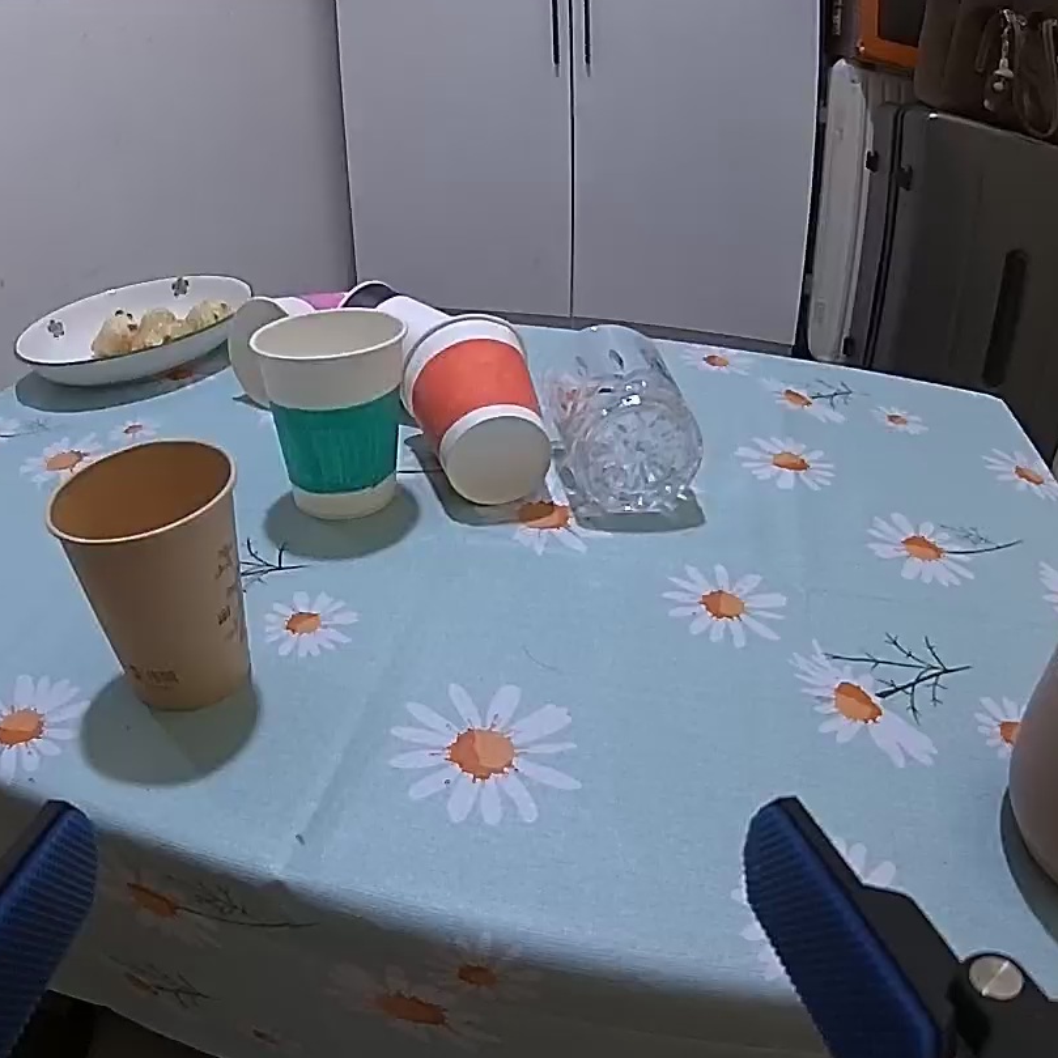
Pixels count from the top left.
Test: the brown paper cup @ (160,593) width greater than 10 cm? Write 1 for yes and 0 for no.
0
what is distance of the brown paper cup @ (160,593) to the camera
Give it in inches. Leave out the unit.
10.4
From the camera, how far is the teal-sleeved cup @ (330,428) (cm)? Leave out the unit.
37.3
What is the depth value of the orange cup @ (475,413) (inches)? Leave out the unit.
15.0
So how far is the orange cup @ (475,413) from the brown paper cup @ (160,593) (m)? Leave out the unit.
0.186
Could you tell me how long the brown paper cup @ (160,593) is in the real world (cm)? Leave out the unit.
10.4
